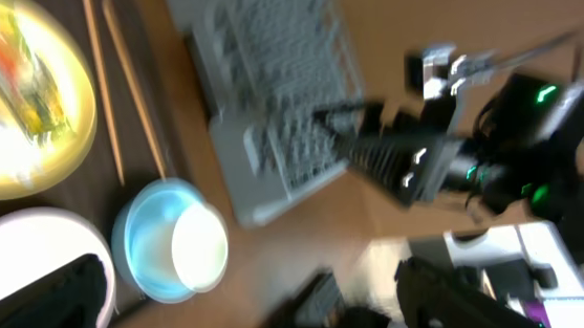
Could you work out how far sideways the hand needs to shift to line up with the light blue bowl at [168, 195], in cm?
9.4 to the left

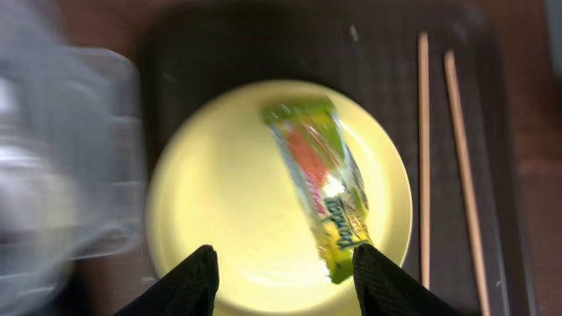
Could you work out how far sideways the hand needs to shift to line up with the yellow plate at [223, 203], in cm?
4.2 to the left

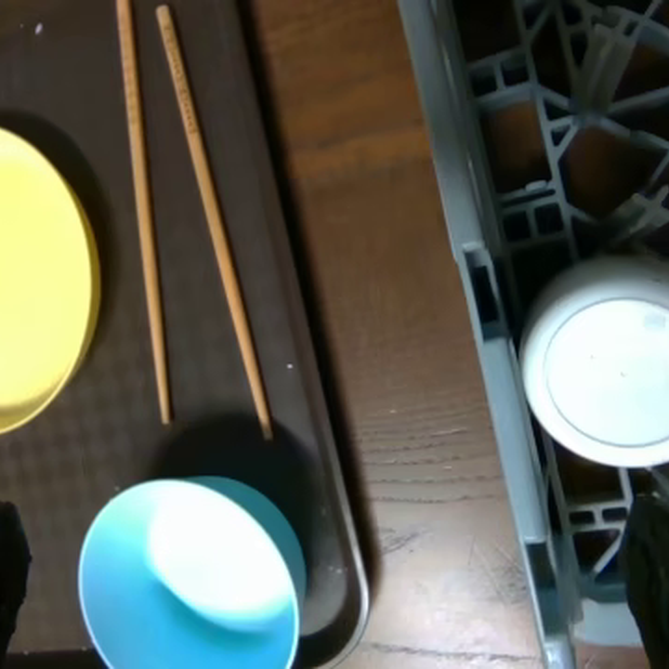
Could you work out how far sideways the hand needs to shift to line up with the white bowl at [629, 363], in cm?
9.0 to the right

